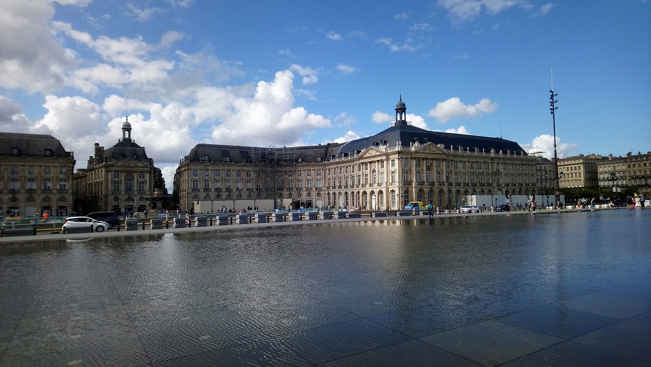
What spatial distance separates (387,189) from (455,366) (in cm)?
7542

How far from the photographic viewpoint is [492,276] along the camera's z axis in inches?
405

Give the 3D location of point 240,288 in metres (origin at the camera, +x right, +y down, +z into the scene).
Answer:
(-2.09, 2.59, 9.46)

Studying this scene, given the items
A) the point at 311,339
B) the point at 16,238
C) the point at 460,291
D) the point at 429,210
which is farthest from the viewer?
the point at 429,210

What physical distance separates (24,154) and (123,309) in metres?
83.9

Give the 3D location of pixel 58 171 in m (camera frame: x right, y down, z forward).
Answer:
(-52.49, -2.35, 75.69)

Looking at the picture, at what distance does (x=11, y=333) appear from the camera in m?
6.49

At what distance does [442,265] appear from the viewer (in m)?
12.2

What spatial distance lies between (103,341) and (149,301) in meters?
2.43

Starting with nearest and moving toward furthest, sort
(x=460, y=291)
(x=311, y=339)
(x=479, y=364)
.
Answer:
(x=479, y=364), (x=311, y=339), (x=460, y=291)

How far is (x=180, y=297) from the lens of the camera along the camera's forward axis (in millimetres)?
8672

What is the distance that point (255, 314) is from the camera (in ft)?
24.0

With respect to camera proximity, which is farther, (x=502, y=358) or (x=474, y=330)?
(x=474, y=330)

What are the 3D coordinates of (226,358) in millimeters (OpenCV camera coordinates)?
(-1363, 2412, 5293)

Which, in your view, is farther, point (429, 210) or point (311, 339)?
point (429, 210)

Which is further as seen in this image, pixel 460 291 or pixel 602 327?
pixel 460 291

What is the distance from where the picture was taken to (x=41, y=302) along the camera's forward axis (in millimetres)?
8422

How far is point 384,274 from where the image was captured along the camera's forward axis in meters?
10.9

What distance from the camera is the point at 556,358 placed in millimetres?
5145

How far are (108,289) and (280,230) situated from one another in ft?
63.7

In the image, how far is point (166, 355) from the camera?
5441 mm

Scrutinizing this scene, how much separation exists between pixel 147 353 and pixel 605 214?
51.1 m

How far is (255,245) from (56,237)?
16010 millimetres
